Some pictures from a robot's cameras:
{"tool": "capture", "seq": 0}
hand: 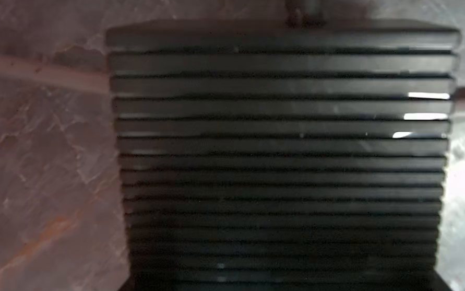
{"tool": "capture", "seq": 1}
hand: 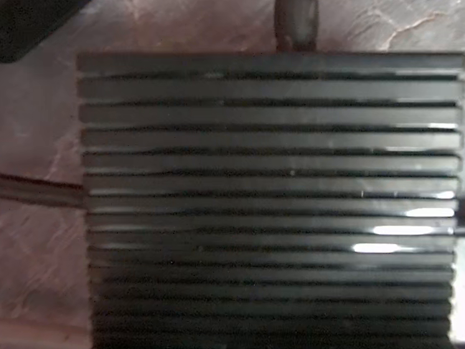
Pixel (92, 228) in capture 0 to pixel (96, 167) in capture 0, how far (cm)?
2.0 cm
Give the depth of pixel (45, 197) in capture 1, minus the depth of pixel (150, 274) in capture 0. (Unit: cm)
3.4 cm
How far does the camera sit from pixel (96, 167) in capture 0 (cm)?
12.3 cm
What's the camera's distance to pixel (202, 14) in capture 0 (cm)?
10.4 cm
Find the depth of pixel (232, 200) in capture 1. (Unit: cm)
6.8 cm
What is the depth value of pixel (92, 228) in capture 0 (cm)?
12.9 cm
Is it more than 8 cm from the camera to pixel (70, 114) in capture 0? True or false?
true
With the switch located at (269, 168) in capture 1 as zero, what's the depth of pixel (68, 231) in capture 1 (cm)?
6.2 cm
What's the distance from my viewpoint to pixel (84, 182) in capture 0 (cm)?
12.5 cm
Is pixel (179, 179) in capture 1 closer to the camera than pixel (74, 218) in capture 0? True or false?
true
